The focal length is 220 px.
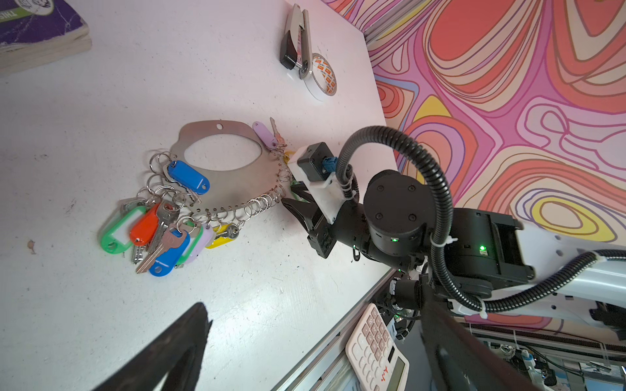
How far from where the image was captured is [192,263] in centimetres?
25.1

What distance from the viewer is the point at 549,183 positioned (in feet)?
1.855

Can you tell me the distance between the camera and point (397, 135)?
13.9 cm

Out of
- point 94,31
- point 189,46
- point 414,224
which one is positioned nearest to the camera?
point 414,224

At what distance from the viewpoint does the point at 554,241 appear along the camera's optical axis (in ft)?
0.695

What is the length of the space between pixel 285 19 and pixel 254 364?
1.895ft

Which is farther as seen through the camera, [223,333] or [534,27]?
[534,27]

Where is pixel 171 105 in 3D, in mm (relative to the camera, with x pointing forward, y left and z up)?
(267, 175, 98)

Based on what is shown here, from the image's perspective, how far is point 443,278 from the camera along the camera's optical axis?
19.7cm

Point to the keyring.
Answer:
[233,182]

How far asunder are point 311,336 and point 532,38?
0.832 metres

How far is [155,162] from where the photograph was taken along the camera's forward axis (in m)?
0.244

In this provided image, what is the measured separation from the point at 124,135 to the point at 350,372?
469 mm

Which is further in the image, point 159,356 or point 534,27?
point 534,27

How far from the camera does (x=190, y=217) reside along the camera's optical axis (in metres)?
0.255

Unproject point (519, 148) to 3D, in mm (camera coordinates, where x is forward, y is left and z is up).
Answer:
(595, -554, 109)

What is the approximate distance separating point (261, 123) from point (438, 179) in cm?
29.5

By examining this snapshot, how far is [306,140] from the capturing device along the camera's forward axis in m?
0.437
